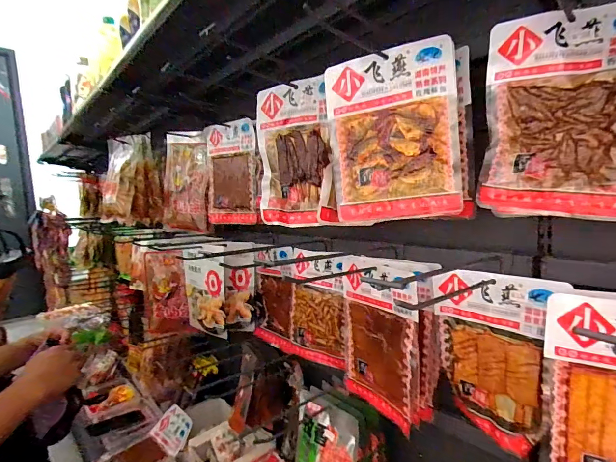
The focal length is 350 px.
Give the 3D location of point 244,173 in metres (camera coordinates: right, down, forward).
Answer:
(-0.153, -0.137, 0.830)

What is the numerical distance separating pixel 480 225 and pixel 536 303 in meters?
0.118

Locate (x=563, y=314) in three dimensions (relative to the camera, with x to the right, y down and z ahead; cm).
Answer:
(27.6, 9.0, 37.3)

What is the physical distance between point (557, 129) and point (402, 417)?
44.2cm

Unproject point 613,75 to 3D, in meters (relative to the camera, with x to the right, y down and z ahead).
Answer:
(0.306, -0.155, 0.346)

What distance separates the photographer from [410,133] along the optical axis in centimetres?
46.2

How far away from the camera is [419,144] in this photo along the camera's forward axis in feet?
1.505

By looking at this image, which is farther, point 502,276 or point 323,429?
point 323,429

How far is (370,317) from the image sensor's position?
1.934 ft

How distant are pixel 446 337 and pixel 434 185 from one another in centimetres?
23.9

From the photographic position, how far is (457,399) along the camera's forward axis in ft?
1.758

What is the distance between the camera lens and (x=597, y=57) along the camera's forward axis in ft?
1.162

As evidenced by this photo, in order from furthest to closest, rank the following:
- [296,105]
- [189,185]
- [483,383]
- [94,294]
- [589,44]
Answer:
[94,294], [189,185], [296,105], [483,383], [589,44]

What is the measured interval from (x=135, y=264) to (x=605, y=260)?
1.534m

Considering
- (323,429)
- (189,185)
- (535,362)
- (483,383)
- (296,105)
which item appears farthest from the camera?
(189,185)

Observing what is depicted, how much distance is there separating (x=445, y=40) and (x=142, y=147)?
86.3cm

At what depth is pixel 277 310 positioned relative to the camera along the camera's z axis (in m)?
0.906

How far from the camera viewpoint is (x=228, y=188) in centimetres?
85.8

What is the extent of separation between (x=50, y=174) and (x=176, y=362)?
1.775m

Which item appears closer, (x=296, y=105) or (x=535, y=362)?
(x=535, y=362)

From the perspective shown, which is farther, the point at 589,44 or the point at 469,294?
the point at 469,294

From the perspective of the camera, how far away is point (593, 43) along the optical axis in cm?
35.6

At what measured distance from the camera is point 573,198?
14.47 inches
